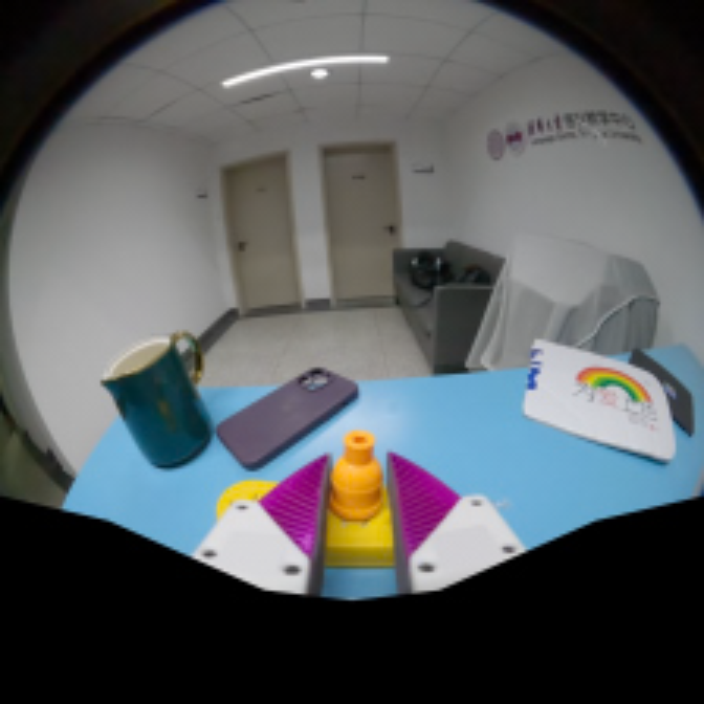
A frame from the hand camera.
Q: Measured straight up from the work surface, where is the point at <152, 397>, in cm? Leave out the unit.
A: 8.6
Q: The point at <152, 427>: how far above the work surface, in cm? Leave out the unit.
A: 5.7
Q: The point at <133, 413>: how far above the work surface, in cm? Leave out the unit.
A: 7.6
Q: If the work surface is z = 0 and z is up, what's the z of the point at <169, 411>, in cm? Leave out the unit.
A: 6.5
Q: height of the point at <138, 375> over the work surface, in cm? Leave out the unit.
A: 11.0
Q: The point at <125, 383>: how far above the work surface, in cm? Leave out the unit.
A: 10.7
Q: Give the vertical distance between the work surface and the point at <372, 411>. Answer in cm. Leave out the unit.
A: 0.0
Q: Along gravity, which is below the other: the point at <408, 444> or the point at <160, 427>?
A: point at <408, 444>
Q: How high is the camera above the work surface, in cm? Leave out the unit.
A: 20.4
